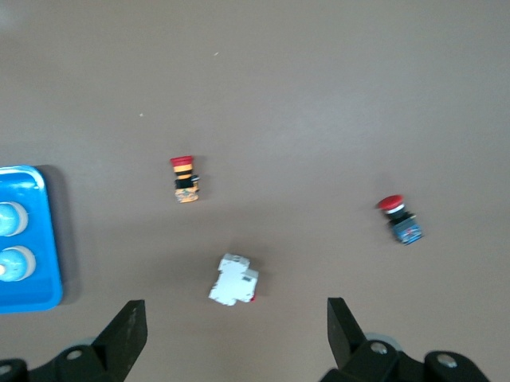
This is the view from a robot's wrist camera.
In the wrist camera image, does the breaker need to be moved right or left to be at the bells?
Answer: left
Is the breaker skinnier than 10 cm? (yes/no)
Answer: yes
In this photo, which way must the bells travel vertically to reach the breaker: up or down?
Answer: down
